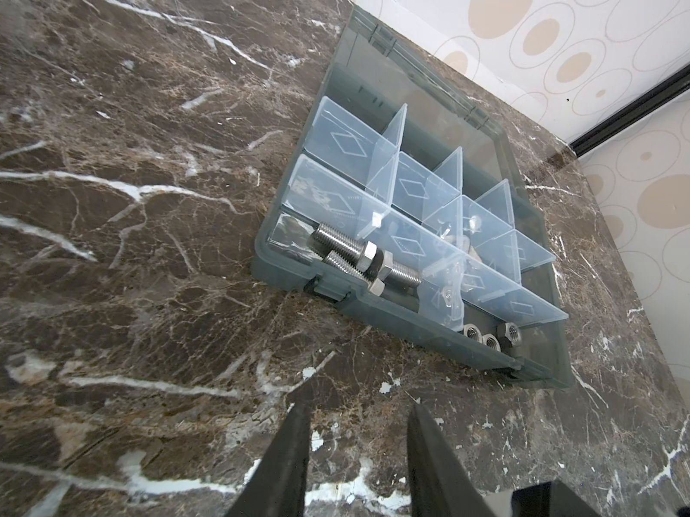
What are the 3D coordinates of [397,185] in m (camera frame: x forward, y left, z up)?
(0.276, -0.051, 0.065)

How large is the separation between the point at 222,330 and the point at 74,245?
3.58 inches

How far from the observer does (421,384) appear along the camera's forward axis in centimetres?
24.1

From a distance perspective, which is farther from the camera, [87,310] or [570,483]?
[570,483]

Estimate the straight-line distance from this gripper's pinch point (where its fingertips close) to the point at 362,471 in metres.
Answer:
0.131

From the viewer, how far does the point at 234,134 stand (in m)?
0.246

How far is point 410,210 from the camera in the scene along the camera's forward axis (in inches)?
11.84

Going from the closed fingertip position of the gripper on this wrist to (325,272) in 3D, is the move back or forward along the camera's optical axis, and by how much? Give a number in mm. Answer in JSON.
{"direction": "forward", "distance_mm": 86}

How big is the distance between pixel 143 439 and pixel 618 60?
2.882 feet

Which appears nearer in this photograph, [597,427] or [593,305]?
[597,427]

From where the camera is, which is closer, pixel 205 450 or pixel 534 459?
pixel 205 450

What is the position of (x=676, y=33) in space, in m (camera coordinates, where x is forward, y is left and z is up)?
(0.505, -0.612, 0.388)

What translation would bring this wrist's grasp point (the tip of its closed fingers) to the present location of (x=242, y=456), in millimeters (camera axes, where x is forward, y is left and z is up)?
(75, 62, -55)

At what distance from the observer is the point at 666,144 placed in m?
0.582

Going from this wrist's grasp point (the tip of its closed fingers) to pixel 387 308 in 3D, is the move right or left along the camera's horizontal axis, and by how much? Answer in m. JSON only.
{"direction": "right", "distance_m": 0.025}

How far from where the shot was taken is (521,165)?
1.622ft

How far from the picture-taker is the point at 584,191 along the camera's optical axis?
23.60 inches

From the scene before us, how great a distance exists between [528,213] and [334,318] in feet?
0.932

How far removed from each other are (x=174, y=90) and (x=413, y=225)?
8.36 inches

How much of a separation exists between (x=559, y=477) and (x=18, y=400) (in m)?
0.407

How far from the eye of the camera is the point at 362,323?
23.6 centimetres

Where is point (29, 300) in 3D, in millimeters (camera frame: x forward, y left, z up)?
(154, 158, -20)

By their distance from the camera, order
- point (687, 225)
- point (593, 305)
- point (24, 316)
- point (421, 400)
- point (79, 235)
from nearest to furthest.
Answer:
1. point (24, 316)
2. point (79, 235)
3. point (421, 400)
4. point (593, 305)
5. point (687, 225)

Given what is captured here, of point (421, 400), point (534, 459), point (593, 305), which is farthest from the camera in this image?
point (593, 305)

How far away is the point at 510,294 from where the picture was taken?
10.49 inches

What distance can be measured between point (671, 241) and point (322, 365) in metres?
0.767

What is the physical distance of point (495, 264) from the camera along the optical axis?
0.292m
